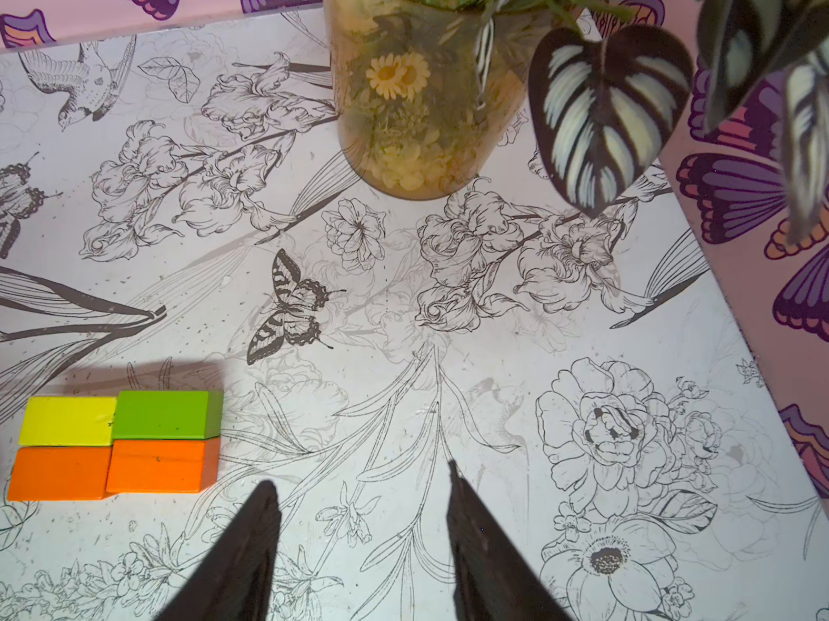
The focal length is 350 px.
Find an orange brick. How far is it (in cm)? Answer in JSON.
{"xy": [63, 472], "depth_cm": 22.8}
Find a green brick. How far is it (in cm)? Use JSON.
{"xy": [151, 414], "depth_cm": 23.8}
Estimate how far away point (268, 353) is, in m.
0.28
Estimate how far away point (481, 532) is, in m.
0.07
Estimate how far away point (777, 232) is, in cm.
29.6
